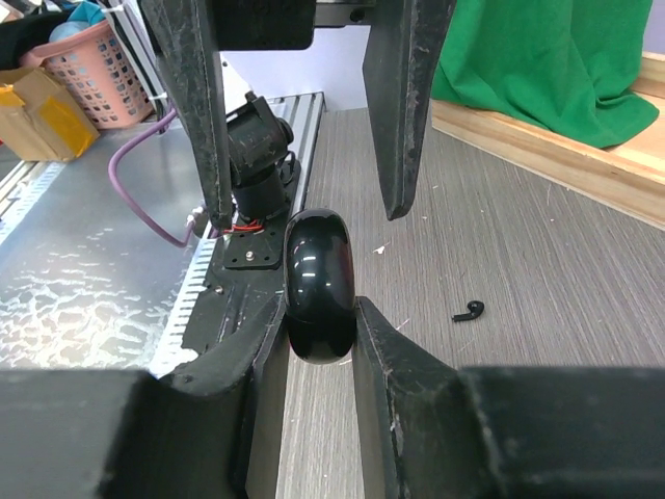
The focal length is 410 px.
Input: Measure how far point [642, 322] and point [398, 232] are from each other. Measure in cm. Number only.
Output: 24.1
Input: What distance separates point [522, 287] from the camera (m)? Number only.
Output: 0.392
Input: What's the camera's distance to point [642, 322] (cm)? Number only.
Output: 34.6
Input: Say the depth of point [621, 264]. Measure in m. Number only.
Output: 0.387
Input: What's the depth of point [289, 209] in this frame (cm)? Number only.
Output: 52.1
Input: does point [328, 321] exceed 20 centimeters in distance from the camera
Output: No.
